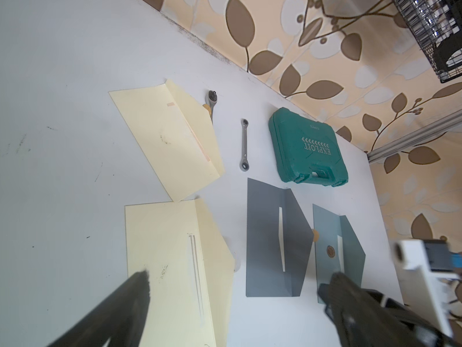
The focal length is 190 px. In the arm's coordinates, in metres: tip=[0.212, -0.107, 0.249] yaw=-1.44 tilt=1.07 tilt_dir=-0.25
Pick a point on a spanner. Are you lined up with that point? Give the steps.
Spanner: at (245, 165)
Going straight down, the gripper lands at: (145, 281)
Offset right in the picture ≈ 0.168 m
Offset up in the picture ≈ 0.223 m
Picture right, in the arm's axes = (cos(yaw), sin(yaw)) = (cos(-1.44), sin(-1.44)) = (0.130, -0.991)
Picture up, in the arm's axes = (-sin(yaw), cos(yaw)) = (0.991, 0.130)
Move = offset right × picture right + offset up × picture up = 0.168 × (0.130, -0.991) + 0.223 × (0.991, 0.130) = (0.243, -0.137) m
Goal = tip + move = (0.212, -0.107) + (0.243, -0.137) = (0.455, -0.244) m
Distance to move = √(0.243² + (-0.137)²) = 0.279 m
Lined up (within 0.02 m)? 0.279 ≥ 0.02, so no
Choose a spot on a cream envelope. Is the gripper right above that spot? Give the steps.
Cream envelope: at (168, 121)
Going straight down, the gripper lands at: (145, 281)
Offset right in the picture ≈ -0.013 m (measured parallel to the ground, though from here the point appears right of the landing spot)
Offset up in the picture ≈ 0.267 m
Picture right, in the arm's axes = (cos(yaw), sin(yaw)) = (cos(-1.44), sin(-1.44)) = (0.130, -0.991)
Picture up, in the arm's axes = (-sin(yaw), cos(yaw)) = (0.991, 0.130)
Move = offset right × picture right + offset up × picture up = -0.013 × (0.130, -0.991) + 0.267 × (0.991, 0.130) = (0.263, 0.048) m
Goal = tip + move = (0.212, -0.107) + (0.263, 0.048) = (0.475, -0.059) m
Distance to move = √(0.263² + 0.048²) = 0.267 m
Lined up (within 0.02 m)? 0.267 ≥ 0.02, so no
